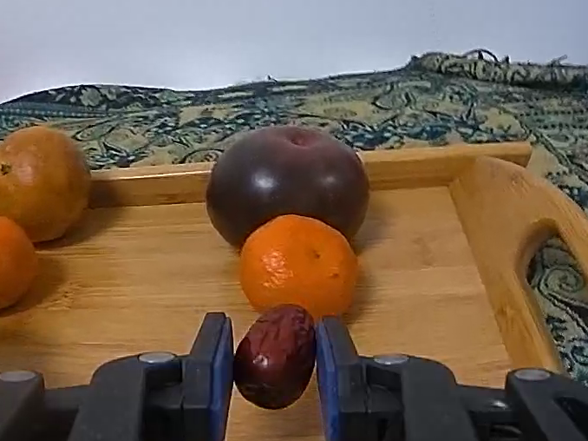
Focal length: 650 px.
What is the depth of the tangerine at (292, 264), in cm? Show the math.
Real span ≈ 4.0 cm
Endpoints: (240, 255), (356, 277)
Span in the image = √((356 − 240)² + (277 − 255)²) = 118 px
Depth = focal length × real span / span in the image = 650 × 4.0 / 118 = 22.0 cm
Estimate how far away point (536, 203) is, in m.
0.24
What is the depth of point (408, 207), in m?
0.29
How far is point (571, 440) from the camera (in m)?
0.07
